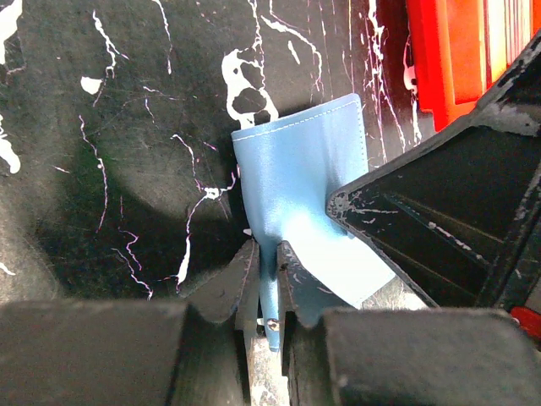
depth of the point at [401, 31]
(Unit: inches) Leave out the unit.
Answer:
8.0
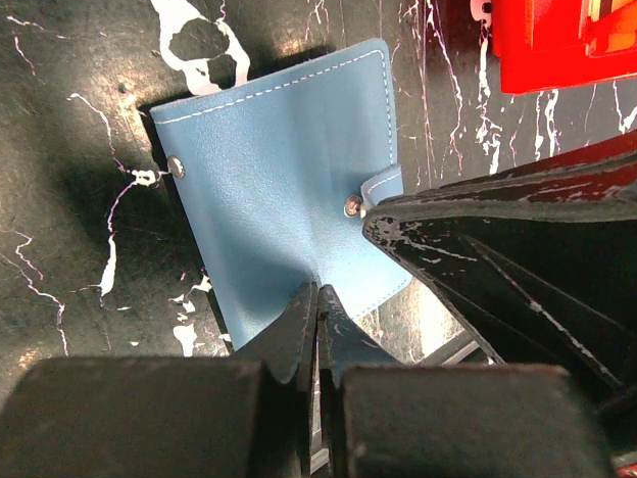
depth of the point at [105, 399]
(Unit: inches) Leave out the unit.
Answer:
1.2
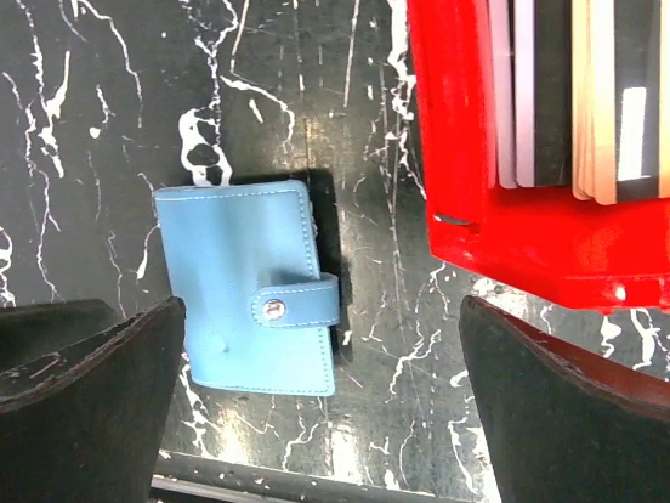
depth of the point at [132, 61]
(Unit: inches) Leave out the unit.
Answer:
8.6
